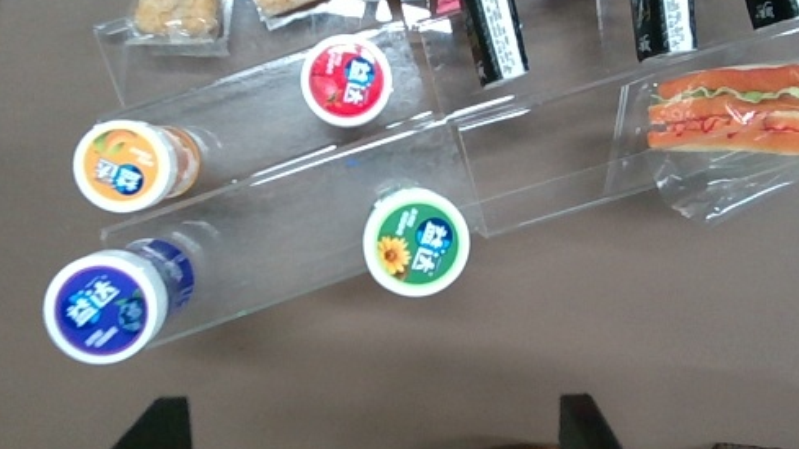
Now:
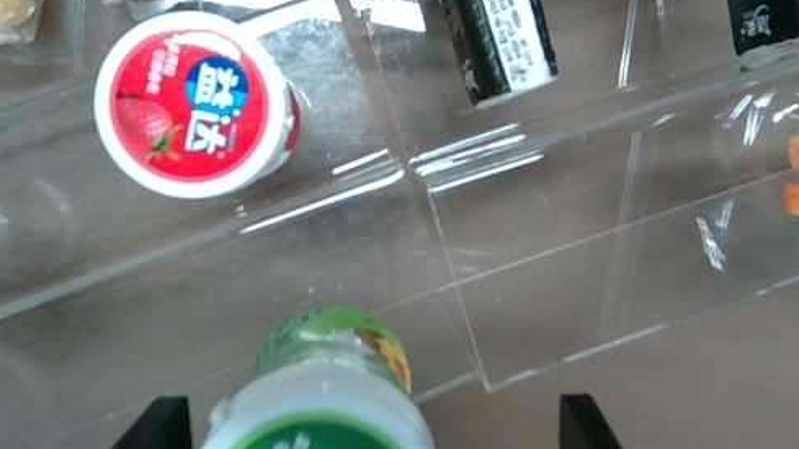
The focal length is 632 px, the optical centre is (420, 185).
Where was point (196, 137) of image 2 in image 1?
[349, 96]
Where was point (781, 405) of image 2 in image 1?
[681, 295]
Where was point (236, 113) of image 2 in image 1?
[368, 84]
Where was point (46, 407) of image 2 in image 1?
[203, 275]
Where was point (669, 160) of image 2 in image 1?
[608, 129]
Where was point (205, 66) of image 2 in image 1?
[354, 61]
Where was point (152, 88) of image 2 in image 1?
[329, 71]
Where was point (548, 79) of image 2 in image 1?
[523, 72]
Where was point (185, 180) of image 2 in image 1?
[343, 116]
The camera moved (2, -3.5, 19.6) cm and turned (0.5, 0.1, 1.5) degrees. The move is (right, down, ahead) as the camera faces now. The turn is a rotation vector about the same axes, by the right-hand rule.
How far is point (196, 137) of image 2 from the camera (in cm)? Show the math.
In image 1: (349, 96)
Lens distortion: small
Without the rotation = (349, 96) rotated by (-0.5, -0.1, -1.5) degrees = (346, 104)
Disparity in x = 346 - 196 = 150 px
Pixels from centre = 346 - 420 = -74 px
Depth = (focal length · move right - pixels from centre · move ahead) / disparity = (632 · 2 - (-74) · 19.6) / 150 = (1264 - (-1450.4)) / 150 = 2714.4 / 150 = 18.1 cm
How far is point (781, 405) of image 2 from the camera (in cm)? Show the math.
In image 1: (681, 295)
Lens distortion: small
Without the rotation = (681, 295) rotated by (-0.5, -0.1, -1.5) degrees = (683, 294)
Disparity in y = 294 - 405 = -111 px
Pixels from centre = 294 - 185 = 109 px
Depth = (focal length · move down - pixels from centre · move ahead) / disparity = (632 · (-3.5) - 109 · 19.6) / (-111) = (-2212 - 2136.4) / (-111) = -4348.4 / (-111) = 39.2 cm
